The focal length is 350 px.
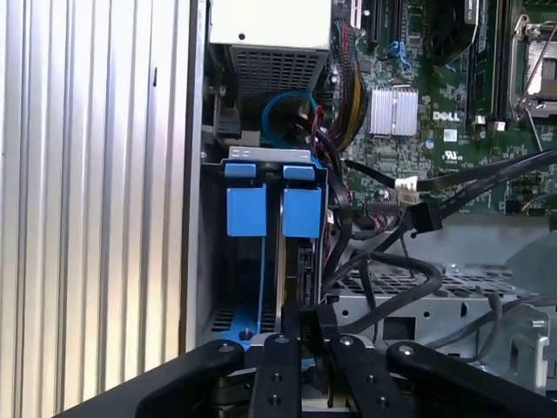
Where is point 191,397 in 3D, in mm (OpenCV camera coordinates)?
(-25, 53, 97)

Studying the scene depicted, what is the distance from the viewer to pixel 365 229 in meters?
0.32

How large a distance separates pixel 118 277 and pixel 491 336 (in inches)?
12.34

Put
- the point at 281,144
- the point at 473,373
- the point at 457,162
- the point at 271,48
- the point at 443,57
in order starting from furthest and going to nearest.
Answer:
the point at 457,162
the point at 443,57
the point at 281,144
the point at 271,48
the point at 473,373

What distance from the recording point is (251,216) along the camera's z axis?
185 millimetres

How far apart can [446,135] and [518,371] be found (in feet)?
0.68

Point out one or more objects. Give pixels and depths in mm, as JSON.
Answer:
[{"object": "disk", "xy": [289, 270], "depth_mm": 194}]

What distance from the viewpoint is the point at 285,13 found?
0.17 meters

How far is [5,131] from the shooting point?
0.33 m

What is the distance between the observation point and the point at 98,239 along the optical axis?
0.33m

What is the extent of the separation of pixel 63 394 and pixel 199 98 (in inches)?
13.16

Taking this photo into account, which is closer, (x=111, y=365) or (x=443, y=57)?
(x=443, y=57)

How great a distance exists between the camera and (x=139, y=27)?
0.33 meters

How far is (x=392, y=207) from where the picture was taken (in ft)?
1.06

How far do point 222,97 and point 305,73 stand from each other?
53 mm

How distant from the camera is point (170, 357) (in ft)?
1.12

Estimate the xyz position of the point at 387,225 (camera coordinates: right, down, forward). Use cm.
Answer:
(10.2, 1.2, 32.2)

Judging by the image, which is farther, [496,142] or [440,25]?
[496,142]
